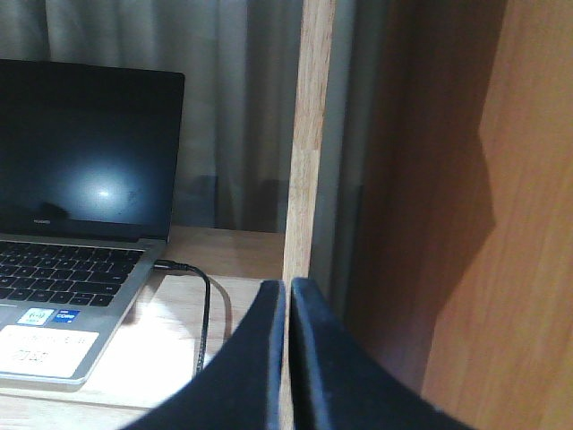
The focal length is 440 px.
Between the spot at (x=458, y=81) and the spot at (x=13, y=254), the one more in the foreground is the spot at (x=458, y=81).
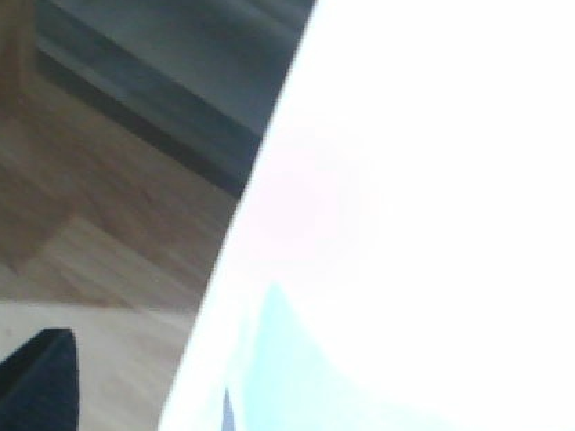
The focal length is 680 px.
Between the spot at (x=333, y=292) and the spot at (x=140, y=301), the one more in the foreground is the spot at (x=333, y=292).
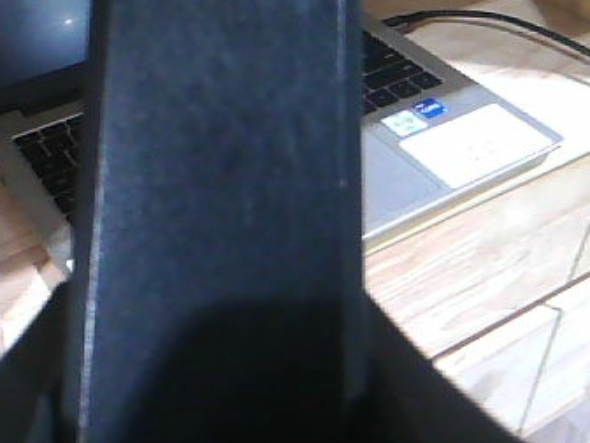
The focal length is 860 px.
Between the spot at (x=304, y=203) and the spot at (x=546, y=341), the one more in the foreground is the spot at (x=304, y=203).
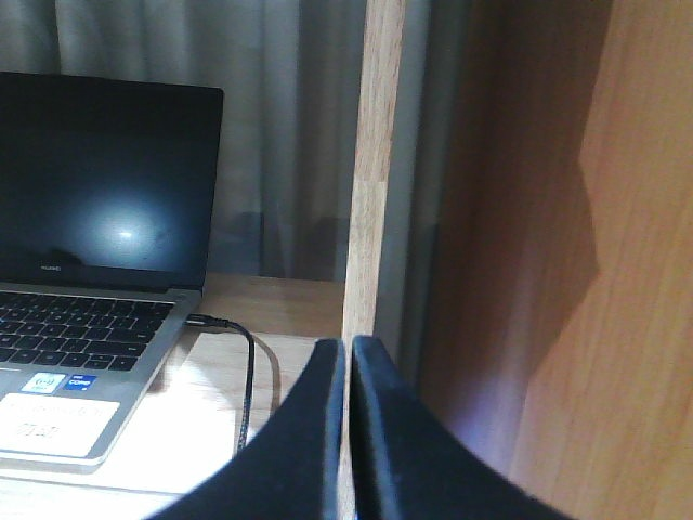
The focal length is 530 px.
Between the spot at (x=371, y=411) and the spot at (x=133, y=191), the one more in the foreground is the spot at (x=371, y=411).
